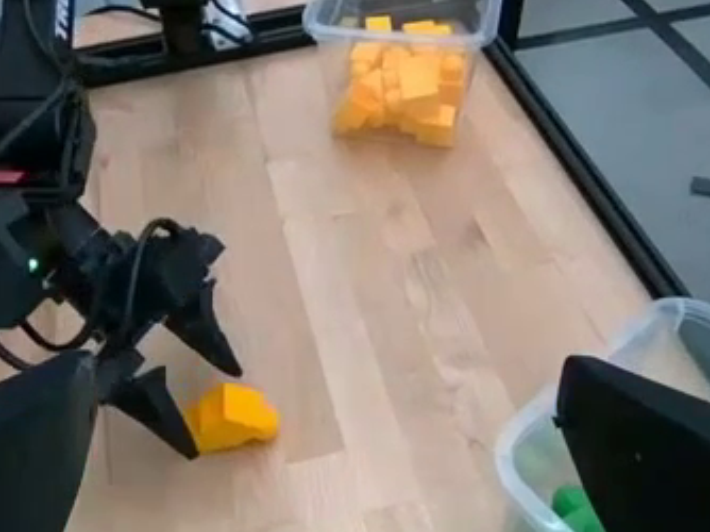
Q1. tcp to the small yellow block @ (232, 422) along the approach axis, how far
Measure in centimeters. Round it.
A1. To be level with the small yellow block @ (232, 422), the gripper must still advance 35 cm.

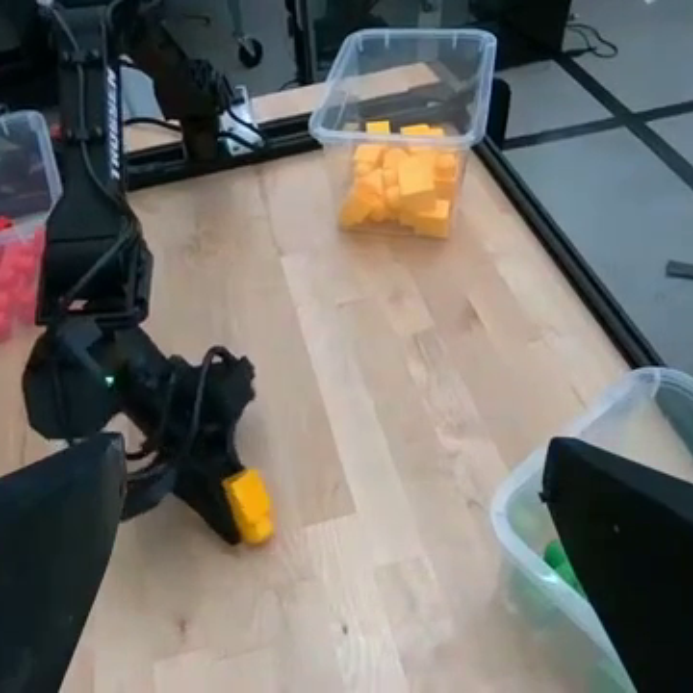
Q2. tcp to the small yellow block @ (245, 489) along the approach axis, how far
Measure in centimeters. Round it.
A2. To be level with the small yellow block @ (245, 489), the gripper must still advance 35 cm.

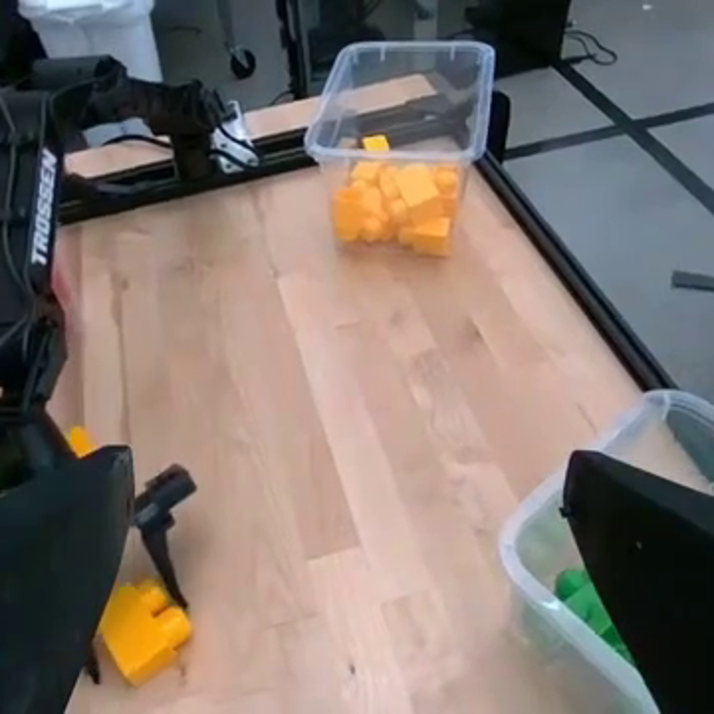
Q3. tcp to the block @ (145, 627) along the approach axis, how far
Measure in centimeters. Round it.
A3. To be level with the block @ (145, 627), the gripper must still advance 29 cm.

